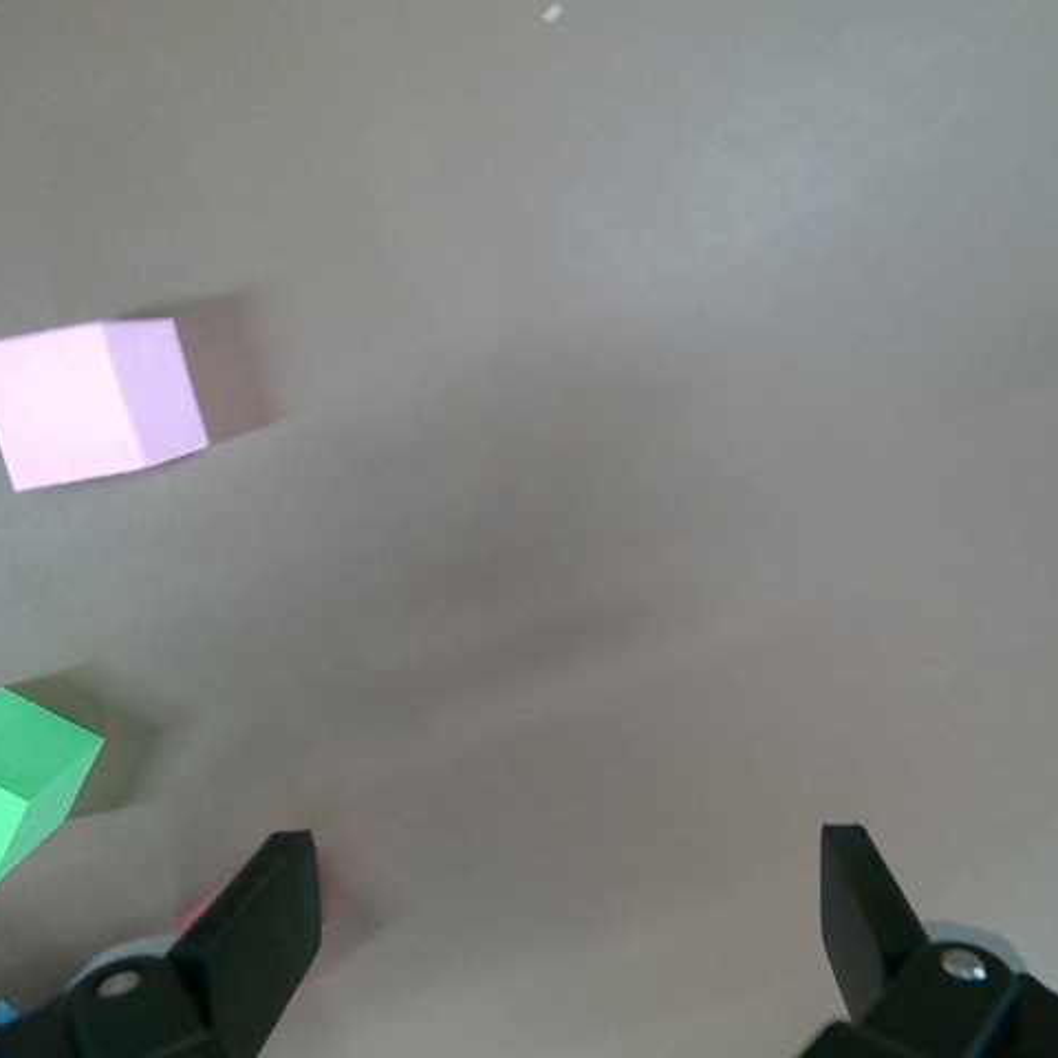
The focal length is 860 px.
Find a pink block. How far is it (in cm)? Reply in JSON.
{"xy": [89, 397], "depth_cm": 35.3}
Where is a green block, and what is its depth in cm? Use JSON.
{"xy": [1, 770], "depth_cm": 40.9}
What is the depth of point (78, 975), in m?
0.498
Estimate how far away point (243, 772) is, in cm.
46.5
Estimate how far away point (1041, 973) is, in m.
0.498
